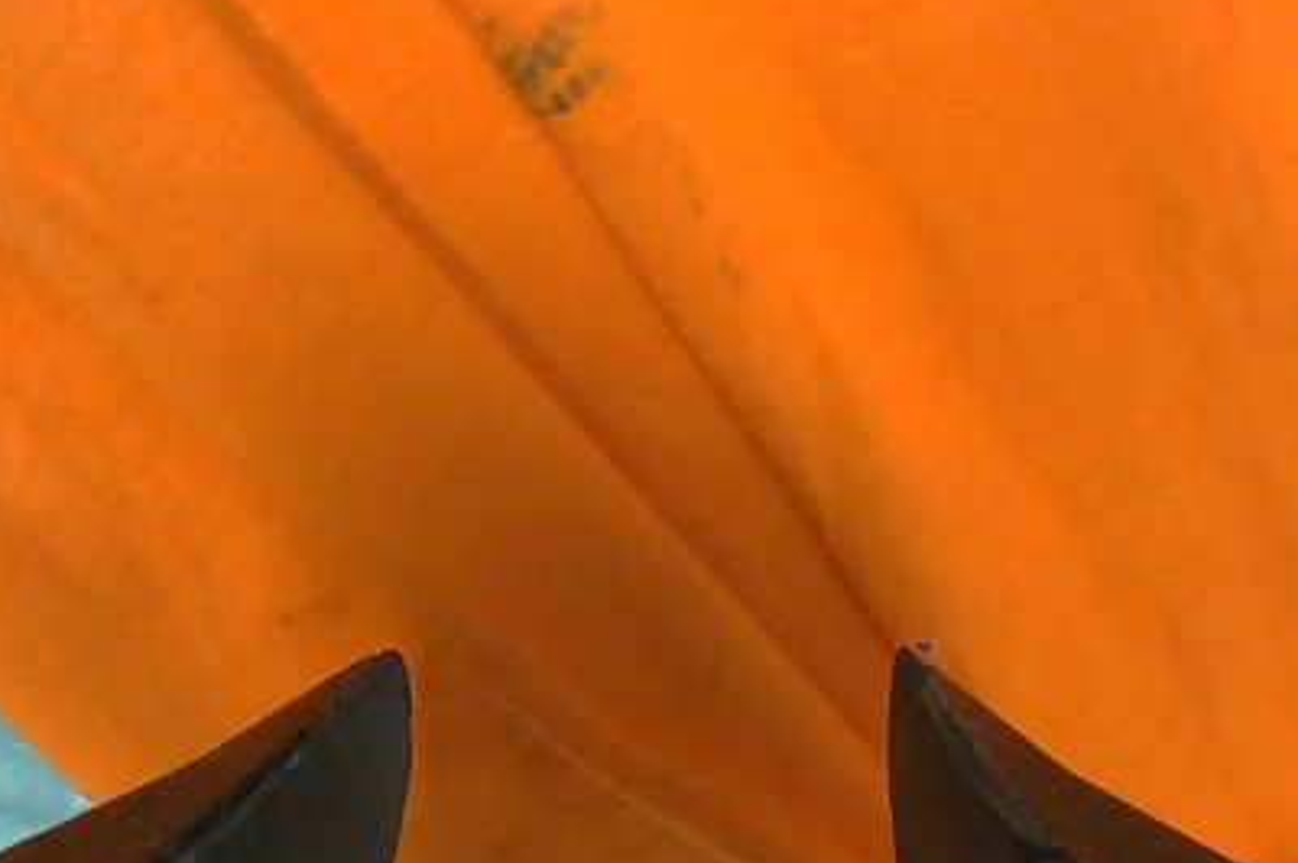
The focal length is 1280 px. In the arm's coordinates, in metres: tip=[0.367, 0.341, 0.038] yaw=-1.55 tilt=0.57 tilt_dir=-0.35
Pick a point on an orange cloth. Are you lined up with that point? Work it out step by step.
Orange cloth: at (637, 241)
Spot straight below the gripper: (621, 635)
Gap right in the picture ~ 0.003 m
Gap up in the picture ~ 0.050 m
Picture right, in the arm's axes = (cos(yaw), sin(yaw)) = (cos(-1.55), sin(-1.55)) = (0.021, -1.000)
Picture up, in the arm's axes = (-sin(yaw), cos(yaw)) = (1.000, 0.021)
Move = gap right * picture right + gap up * picture up = 0.003 * (0.021, -1.000) + 0.050 * (1.000, 0.021) = (0.050, -0.002) m
Goal = tip + move = (0.367, 0.341) + (0.050, -0.002) = (0.417, 0.339) m
Length of the move = sqrt(0.050**2 + (-0.002)**2) = 0.050 m
Lined up (within 0.02 m)? 0.050 >= 0.02, so no
